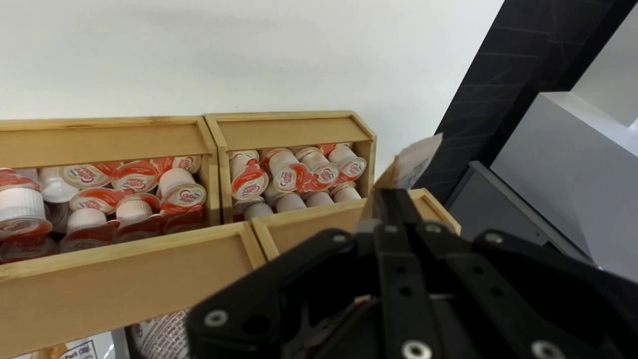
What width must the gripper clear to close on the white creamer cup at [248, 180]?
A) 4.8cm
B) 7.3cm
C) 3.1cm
C)
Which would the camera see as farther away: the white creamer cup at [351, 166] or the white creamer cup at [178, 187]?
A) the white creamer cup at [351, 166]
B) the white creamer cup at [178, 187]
A)
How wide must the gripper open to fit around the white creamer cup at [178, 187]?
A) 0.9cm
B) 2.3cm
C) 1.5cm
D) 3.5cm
D)
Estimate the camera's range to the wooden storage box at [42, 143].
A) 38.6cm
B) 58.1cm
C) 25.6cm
C)
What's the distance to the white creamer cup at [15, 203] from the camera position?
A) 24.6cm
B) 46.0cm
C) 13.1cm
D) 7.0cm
A)
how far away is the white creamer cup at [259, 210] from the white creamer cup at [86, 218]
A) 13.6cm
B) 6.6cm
A)
